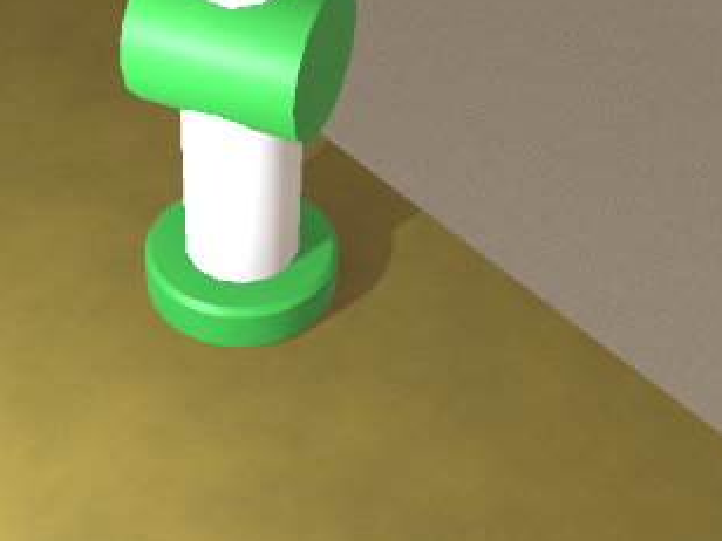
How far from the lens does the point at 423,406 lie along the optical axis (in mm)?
798

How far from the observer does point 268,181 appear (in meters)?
0.760

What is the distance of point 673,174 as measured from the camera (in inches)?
84.89

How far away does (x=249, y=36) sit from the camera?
67.6 centimetres

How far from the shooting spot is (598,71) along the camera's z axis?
235.6 centimetres

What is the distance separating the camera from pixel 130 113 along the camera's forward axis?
984 mm

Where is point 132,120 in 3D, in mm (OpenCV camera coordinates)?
(-176, -116, 978)

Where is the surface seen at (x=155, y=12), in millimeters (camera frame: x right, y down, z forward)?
(-112, -141, 687)

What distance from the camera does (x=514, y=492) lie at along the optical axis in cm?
75.7

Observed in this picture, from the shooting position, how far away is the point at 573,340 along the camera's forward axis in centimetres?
84.4

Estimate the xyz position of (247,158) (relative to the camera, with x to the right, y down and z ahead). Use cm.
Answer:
(-6.6, -6.6, 74.2)

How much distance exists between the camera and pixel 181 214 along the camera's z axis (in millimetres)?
856
